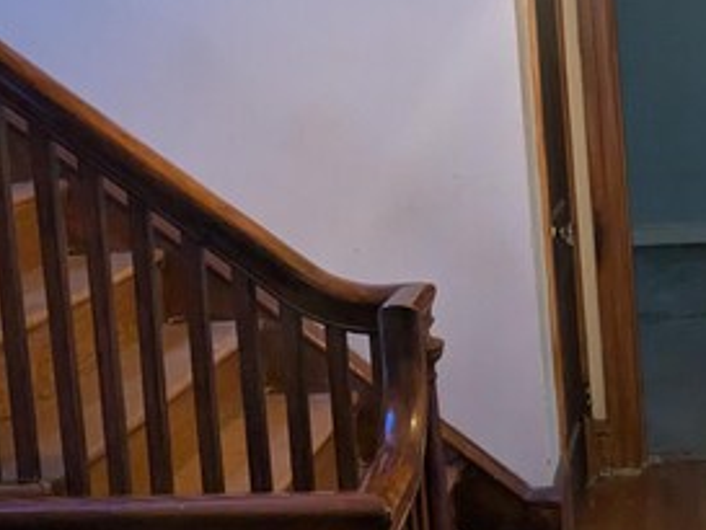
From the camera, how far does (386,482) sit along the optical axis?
1.62 metres

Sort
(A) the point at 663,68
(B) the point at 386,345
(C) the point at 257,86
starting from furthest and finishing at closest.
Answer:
(A) the point at 663,68, (C) the point at 257,86, (B) the point at 386,345

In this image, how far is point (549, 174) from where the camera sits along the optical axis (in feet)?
10.8

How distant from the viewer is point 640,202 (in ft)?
23.8

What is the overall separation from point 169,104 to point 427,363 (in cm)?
147

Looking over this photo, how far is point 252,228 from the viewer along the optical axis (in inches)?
78.6

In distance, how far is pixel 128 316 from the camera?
9.74 ft

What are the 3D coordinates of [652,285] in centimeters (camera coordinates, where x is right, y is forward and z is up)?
(159, 632, -11)

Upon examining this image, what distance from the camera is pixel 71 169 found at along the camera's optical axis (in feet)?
8.77

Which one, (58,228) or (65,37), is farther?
(65,37)

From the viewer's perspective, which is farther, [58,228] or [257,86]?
[257,86]

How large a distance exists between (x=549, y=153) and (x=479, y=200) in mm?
435

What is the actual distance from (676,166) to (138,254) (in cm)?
562

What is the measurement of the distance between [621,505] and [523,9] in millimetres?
1570

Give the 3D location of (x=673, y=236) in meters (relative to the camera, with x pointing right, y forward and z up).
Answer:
(1.94, 7.20, 0.17)

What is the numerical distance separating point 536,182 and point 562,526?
0.86m

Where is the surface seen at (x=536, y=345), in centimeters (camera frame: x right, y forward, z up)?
(46, 301, -20)

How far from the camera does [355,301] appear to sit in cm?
199

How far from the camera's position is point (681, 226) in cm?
719

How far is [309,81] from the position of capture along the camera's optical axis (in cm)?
305

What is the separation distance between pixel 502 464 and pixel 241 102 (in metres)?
1.13

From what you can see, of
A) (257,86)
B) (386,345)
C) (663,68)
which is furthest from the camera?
(663,68)

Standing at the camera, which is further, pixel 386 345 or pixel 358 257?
pixel 358 257
